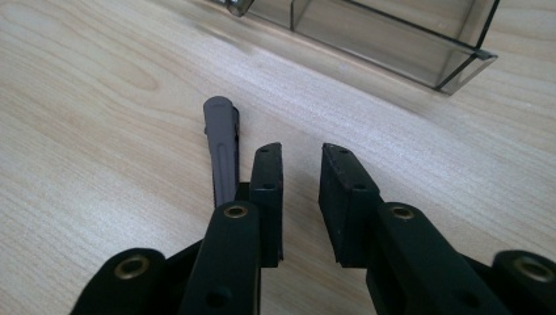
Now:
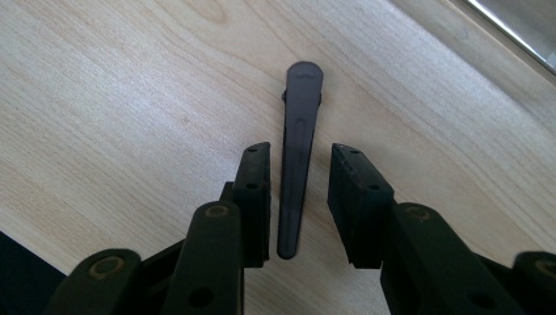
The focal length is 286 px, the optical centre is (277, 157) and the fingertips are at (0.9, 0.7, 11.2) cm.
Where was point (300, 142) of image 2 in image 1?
[225, 165]
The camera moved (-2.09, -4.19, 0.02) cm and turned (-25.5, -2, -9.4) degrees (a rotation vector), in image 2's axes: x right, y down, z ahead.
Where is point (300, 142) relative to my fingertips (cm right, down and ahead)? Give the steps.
In image 1: (225, 165)
Lens distortion: small
Without the rotation = (225, 165) rotated by (25.5, 2, 9.4) degrees = (241, 22)
Parallax in y = 22 − 142 = -120 px
Pixels from centre = 22 − 157 = -135 px
Depth = (focal length × move down − pixels from centre × move ahead) ÷ parallax = (286 × (-4.19) − (-135) × 0.02) ÷ (-120) = (-1198.34 − (-2.7)) ÷ (-120) = -1195.64 ÷ (-120) = 10.0 cm
Right of the camera = (x − centre x) × depth ÷ focal length = (300 − 277) × 10.0 ÷ 286 = 0.8 cm
Down from the camera = (y − centre y) × depth ÷ focal length = (142 − 157) × 10.0 ÷ 286 = -0.5 cm
Offset = (right, down, depth) − fingertips = (0.8, -0.5, 10.0) − (0.9, 0.7, 11.2) = (-0.1, -1.2, -1.2) cm
Between the fingers? maybe
